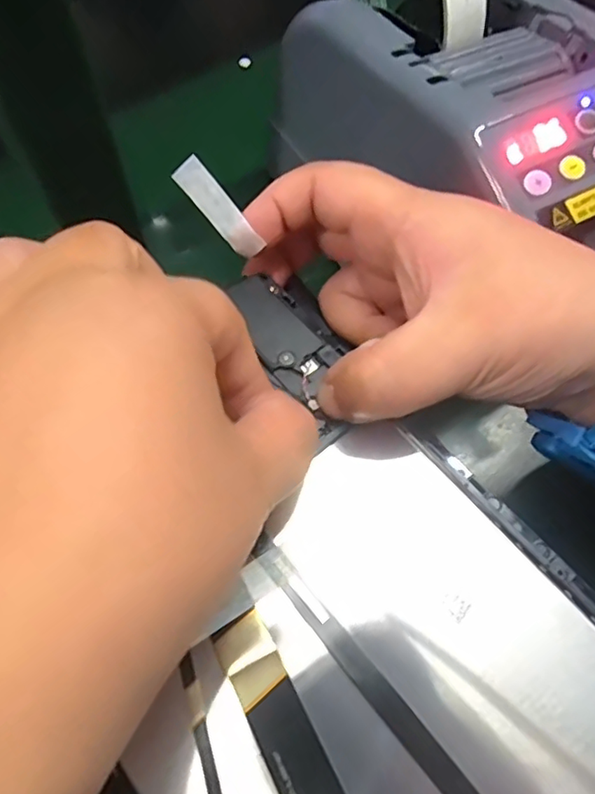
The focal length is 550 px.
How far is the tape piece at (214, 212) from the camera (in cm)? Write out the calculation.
Endpoints: (181, 164), (258, 254)
True size: about 3.9 cm
Size in the image = sqrt((258 - 181)^2 + (254 - 164)^2) = 118 px
Depth = focal length * true size / size in the image = 550 * 3.9 / 118 = 18.2 cm
